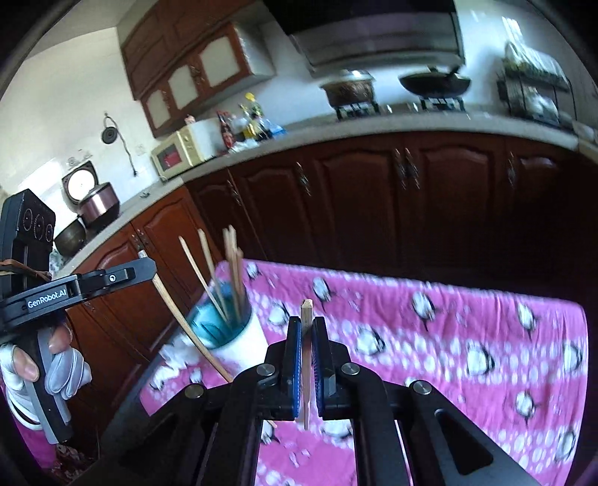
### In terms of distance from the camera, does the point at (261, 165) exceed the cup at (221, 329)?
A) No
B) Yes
B

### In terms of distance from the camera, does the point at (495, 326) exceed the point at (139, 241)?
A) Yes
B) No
B

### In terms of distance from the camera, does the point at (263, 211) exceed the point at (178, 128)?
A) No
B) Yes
A

